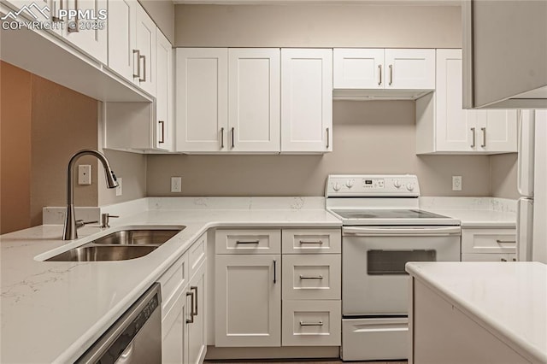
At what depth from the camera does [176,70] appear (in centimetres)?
286

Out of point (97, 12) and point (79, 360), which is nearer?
point (79, 360)

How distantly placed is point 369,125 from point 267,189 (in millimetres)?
977

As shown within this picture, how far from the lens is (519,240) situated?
1609 millimetres

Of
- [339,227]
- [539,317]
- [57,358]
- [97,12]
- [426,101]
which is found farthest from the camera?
[426,101]

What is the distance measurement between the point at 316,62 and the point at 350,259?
1424mm

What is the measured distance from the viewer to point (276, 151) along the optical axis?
291 cm

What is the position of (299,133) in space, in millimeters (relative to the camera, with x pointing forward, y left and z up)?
(2871, -190, 351)

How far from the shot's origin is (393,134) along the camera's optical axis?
321 centimetres

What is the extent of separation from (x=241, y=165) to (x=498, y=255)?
6.32 ft

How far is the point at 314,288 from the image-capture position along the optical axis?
99.8 inches

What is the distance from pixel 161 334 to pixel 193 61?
2.08 meters

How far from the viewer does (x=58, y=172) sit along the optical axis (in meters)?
2.18

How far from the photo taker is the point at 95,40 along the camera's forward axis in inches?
59.3

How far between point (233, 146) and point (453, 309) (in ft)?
6.93

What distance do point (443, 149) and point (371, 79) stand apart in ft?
2.44

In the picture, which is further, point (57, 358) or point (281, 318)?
point (281, 318)

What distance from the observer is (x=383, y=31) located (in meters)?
2.99

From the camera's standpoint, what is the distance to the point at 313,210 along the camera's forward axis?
10.2 ft

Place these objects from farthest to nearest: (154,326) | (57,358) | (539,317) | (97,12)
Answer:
(97,12), (154,326), (539,317), (57,358)

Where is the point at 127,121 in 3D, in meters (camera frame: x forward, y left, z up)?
(2.33, 0.86, 0.36)

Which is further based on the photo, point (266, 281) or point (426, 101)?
point (426, 101)

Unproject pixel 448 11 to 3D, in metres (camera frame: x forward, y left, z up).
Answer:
(2.99, -1.32, 1.29)
